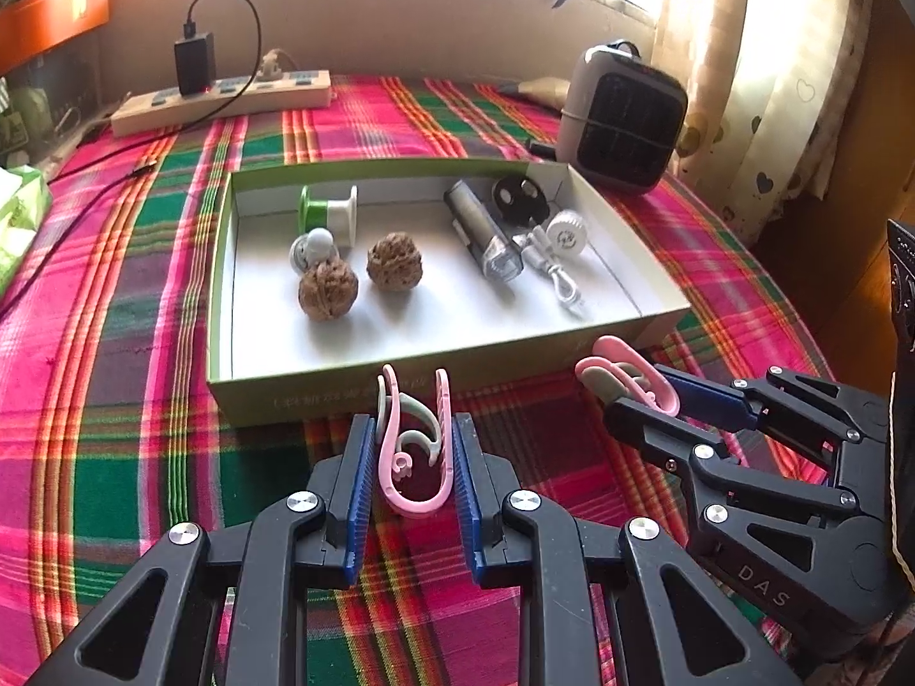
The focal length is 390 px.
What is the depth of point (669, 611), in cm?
4.2
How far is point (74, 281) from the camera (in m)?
0.180
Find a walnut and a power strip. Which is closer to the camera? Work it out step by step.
Walnut: at (327, 293), depth ~ 17.0 cm
Power strip: at (305, 89), depth ~ 34.1 cm
Depths: 17.0 < 34.1
Closer: walnut
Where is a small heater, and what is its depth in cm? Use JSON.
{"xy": [624, 111], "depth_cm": 26.5}
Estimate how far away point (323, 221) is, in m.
0.201
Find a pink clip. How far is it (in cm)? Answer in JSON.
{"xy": [610, 353], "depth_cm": 15.5}
